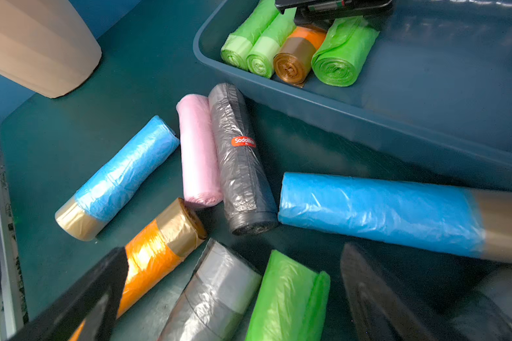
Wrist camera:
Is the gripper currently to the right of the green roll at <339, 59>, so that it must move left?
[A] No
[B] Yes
A
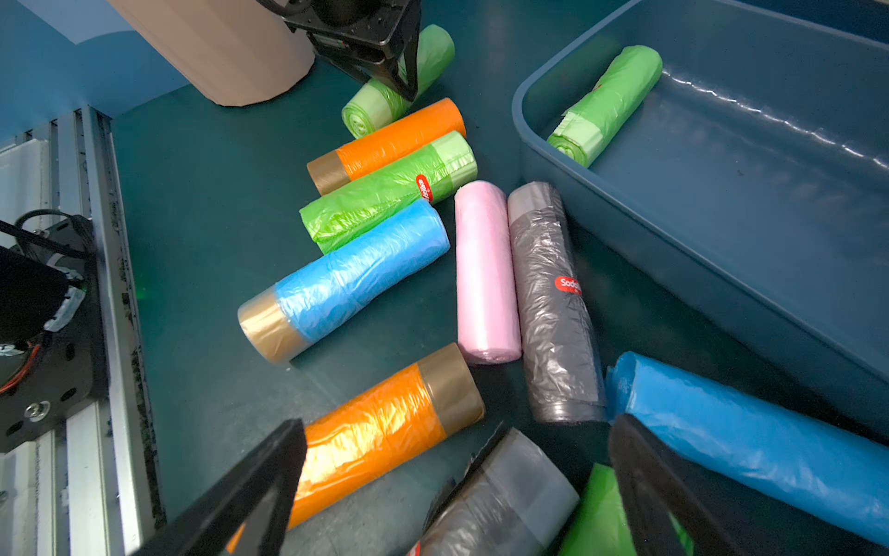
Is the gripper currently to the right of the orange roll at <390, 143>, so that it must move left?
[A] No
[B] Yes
B
